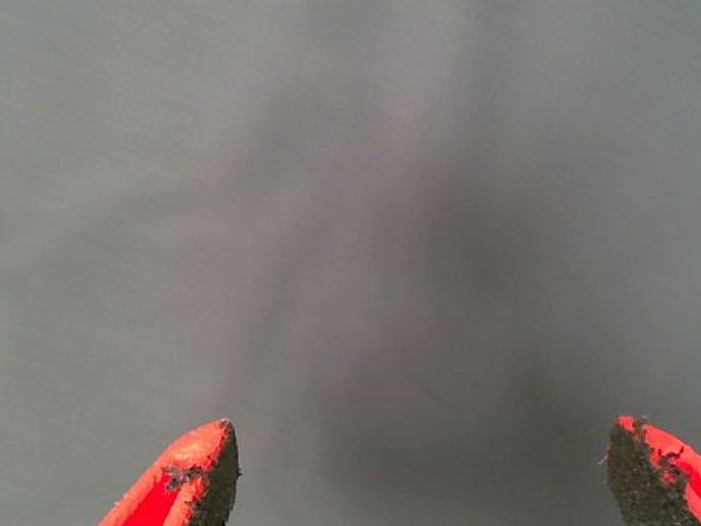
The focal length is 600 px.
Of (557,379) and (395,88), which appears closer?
(395,88)

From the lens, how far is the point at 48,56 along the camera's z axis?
146mm

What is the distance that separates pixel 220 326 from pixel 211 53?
71 mm

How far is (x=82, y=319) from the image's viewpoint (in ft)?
0.54

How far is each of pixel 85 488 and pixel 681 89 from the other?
20.5 cm

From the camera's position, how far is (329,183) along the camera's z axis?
6.22 inches

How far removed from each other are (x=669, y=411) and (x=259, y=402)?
130mm

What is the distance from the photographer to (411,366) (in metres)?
0.17

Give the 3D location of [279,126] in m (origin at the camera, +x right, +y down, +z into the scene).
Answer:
(-0.018, -0.034, 0.153)

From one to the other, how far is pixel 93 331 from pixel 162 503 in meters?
0.10

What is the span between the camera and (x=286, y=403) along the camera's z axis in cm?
17.5

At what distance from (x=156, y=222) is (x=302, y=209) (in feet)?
0.13

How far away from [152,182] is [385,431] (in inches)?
3.85

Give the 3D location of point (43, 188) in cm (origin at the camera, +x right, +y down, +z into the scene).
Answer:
(-7.8, -1.9, 15.4)

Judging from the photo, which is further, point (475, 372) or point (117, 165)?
point (475, 372)

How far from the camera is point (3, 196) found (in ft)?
0.51

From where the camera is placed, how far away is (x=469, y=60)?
0.15 metres

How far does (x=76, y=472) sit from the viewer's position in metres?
0.18

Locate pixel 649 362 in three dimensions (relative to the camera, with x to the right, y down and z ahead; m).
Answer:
(0.092, 0.031, 0.178)

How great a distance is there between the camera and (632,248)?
16.8 cm
